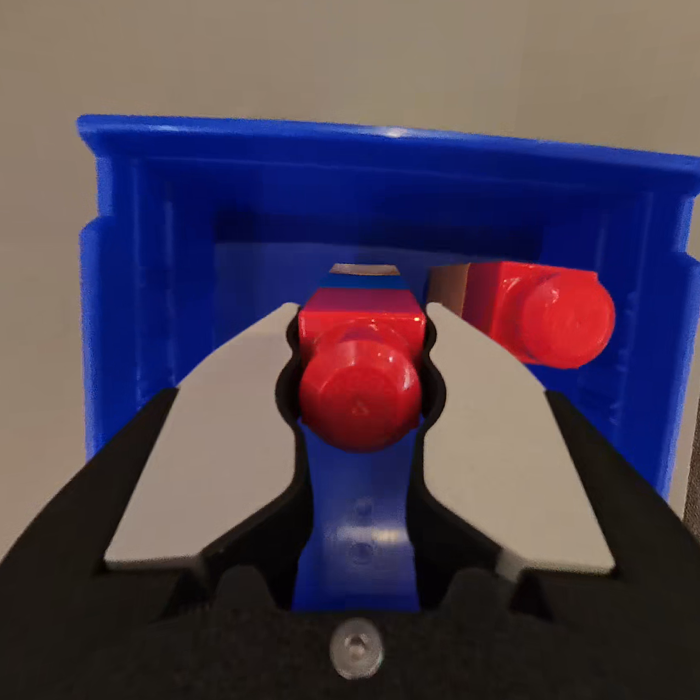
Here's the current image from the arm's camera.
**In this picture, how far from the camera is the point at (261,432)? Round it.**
3 in.

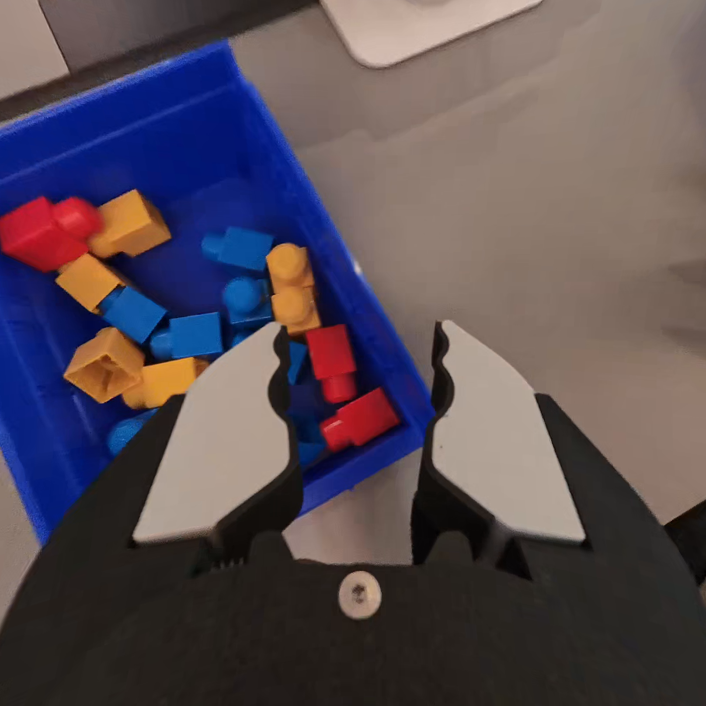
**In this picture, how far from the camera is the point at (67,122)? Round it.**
9 in.

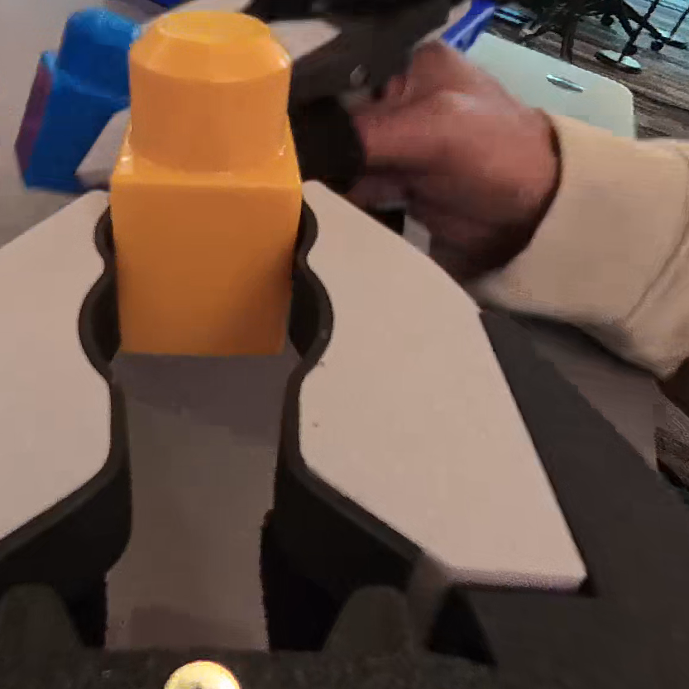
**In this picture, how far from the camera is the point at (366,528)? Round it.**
3 in.

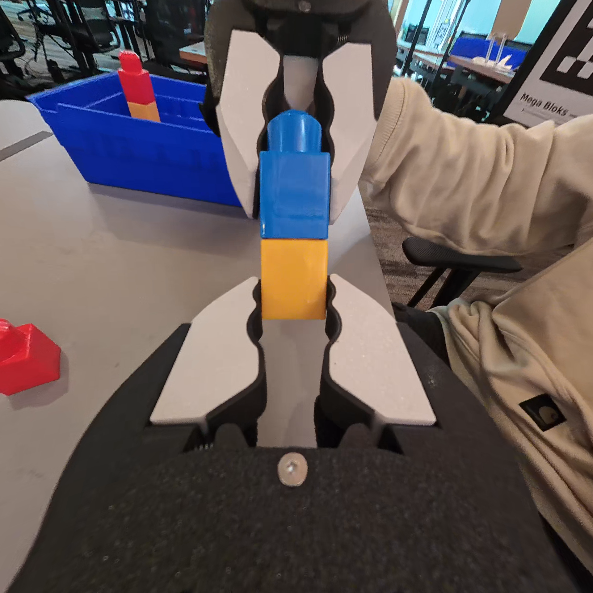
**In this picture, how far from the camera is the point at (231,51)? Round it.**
5 in.

